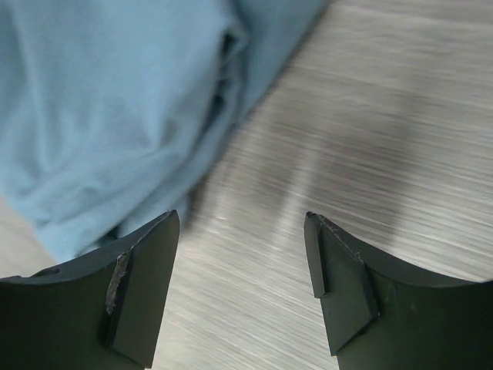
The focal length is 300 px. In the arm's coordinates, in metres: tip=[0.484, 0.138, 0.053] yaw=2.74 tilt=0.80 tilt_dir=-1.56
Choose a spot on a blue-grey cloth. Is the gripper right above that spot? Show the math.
Blue-grey cloth: at (127, 94)
Spot straight below the gripper: (264, 207)
Gap right in the picture: about -0.062 m
Gap up in the picture: about 0.063 m
Picture right, in the arm's axes = (cos(yaw), sin(yaw)) = (cos(2.74), sin(2.74)) = (-0.920, 0.391)
Picture up, in the arm's axes = (-sin(yaw), cos(yaw)) = (-0.391, -0.920)
Move = gap right * picture right + gap up * picture up = -0.062 * (-0.920, 0.391) + 0.063 * (-0.391, -0.920) = (0.032, -0.082) m
Goal = tip + move = (0.484, 0.138) + (0.032, -0.082) = (0.516, 0.056) m
Length of the move = sqrt(0.032^2 + (-0.082)^2) = 0.088 m
Lined up (within 0.02 m)? 0.088 >= 0.02, so no
